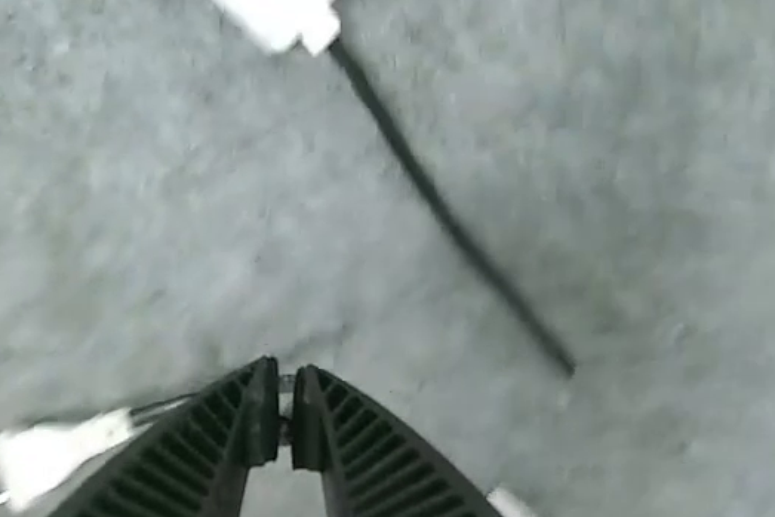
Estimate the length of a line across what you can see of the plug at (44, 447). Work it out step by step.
Physical size ~ 2.0 cm
Opposite edges: (30, 426), (65, 479)
Size in pixels = sqrt((65 - 30)**2 + (479 - 426)**2) = 64 px
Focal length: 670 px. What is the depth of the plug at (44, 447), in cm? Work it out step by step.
Depth = focal length * physical size / size in pixels = 670 * 2.0 / 64 = 20.9 cm
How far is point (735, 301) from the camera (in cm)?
24.6
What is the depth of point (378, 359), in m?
0.225
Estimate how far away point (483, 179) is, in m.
0.224
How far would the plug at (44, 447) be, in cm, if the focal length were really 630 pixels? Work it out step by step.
Depth = focal length * physical size / size in pixels = 630 * 2.0 / 64 = 19.7 cm
